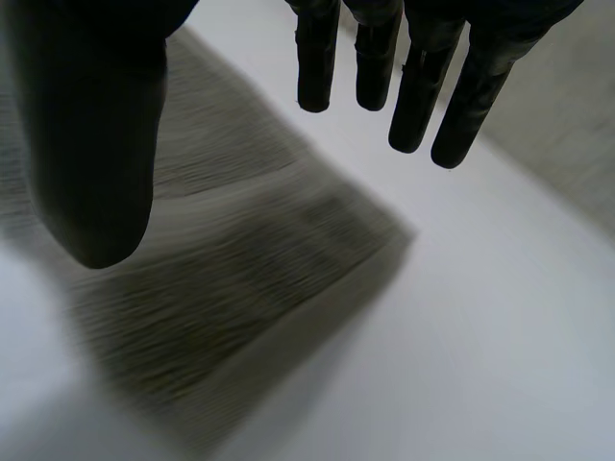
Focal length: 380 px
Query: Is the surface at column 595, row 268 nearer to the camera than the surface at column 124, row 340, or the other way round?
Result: I'd say the surface at column 124, row 340.
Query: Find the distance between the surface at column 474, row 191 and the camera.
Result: Looks like 41.7 cm.
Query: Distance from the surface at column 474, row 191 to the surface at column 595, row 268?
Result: About 17.1 cm apart.
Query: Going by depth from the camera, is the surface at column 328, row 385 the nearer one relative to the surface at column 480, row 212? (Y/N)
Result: Y
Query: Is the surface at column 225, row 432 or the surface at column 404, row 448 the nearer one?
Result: The nearer one is the surface at column 225, row 432.
